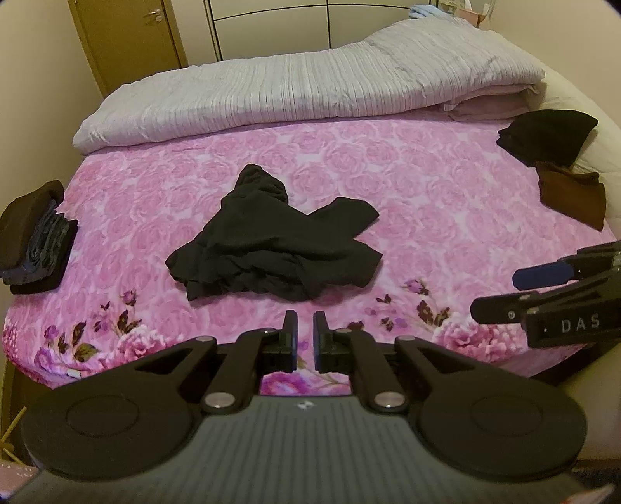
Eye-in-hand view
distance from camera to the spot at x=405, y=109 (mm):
849
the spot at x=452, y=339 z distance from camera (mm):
452
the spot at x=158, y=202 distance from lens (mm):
738
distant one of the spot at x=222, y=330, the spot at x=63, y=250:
spot at x=63, y=250
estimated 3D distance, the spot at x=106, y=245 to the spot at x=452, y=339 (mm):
851
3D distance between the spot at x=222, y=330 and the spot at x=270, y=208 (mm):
285
